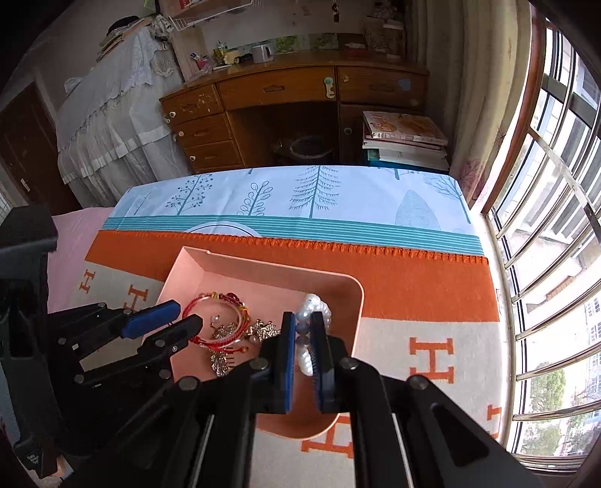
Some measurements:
(1) Is it the case that the spot at (196, 268) is closer to the camera than the spot at (425, 156)?
Solution: yep
(2) Is it the case that the spot at (278, 174) is closer to the camera than the spot at (434, 250)?
Solution: nope
(3) Is it the case that the spot at (253, 159) is closer to the camera than the spot at (130, 255)?
Solution: nope
(4) What distance separates the spot at (467, 102) from the camera? Use centimeters.
Solution: 33.7 centimeters
(5) Say how far the spot at (130, 255) is from the spot at (253, 159). Use centimeters.
Solution: 101.3 centimeters
